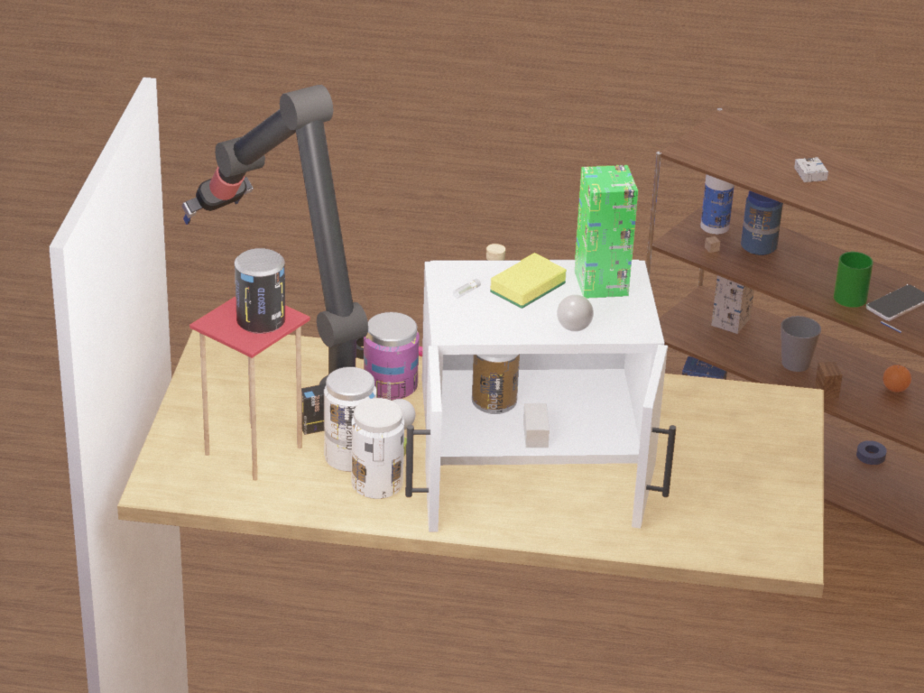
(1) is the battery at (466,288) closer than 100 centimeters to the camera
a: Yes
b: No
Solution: b
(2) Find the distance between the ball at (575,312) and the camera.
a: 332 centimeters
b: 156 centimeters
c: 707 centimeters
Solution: a
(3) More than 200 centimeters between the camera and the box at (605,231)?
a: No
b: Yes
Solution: b
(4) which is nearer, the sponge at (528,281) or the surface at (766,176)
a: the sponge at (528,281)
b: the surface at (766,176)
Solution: a
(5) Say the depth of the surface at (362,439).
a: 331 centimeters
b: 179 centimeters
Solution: a
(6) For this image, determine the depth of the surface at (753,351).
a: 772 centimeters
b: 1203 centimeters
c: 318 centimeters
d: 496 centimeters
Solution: d
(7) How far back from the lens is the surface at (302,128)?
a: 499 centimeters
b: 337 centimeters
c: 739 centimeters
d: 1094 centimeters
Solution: b
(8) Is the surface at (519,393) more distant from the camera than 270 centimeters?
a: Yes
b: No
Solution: a
